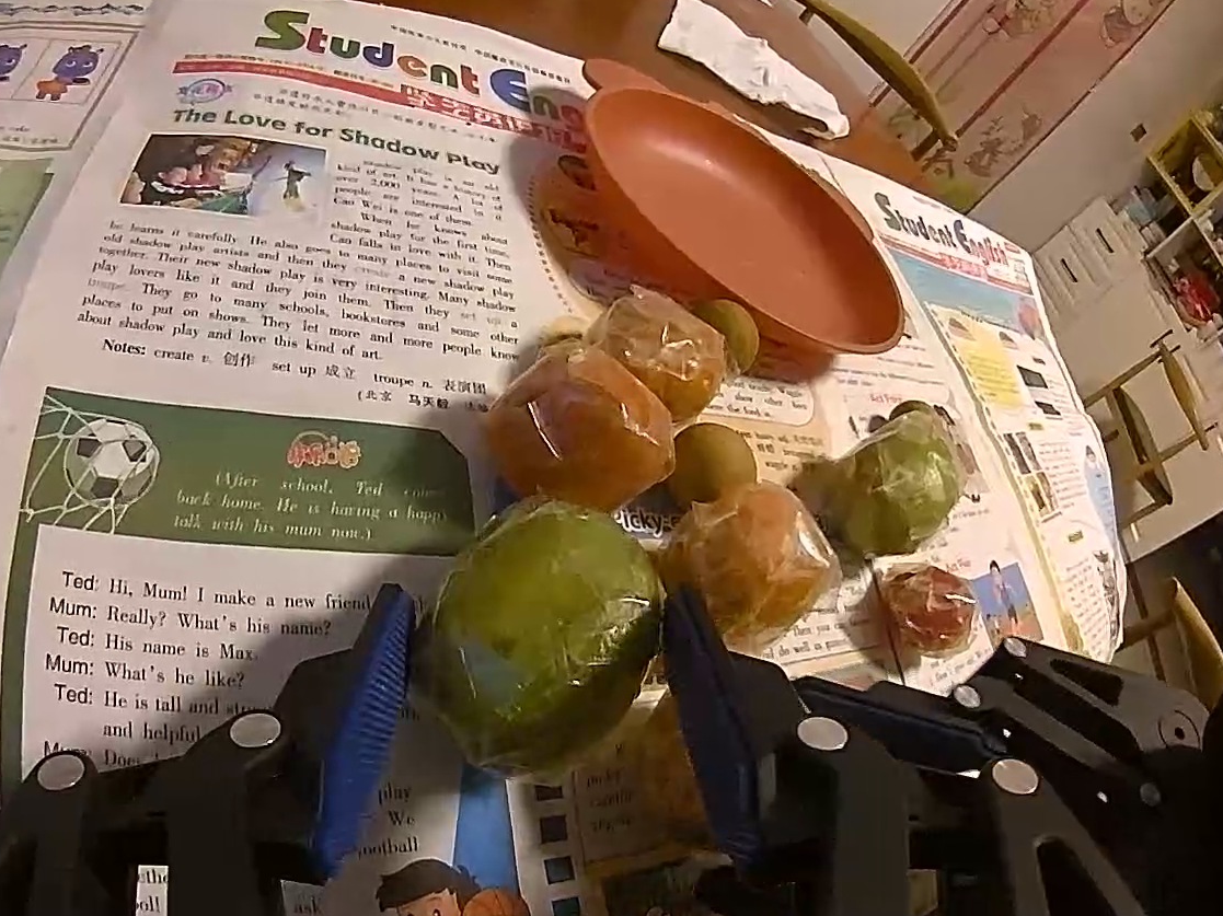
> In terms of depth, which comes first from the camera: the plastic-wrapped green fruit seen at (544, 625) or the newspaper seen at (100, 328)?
the plastic-wrapped green fruit
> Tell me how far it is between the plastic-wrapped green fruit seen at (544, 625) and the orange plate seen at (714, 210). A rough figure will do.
22 cm
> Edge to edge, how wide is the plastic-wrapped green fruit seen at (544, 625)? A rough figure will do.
4 cm
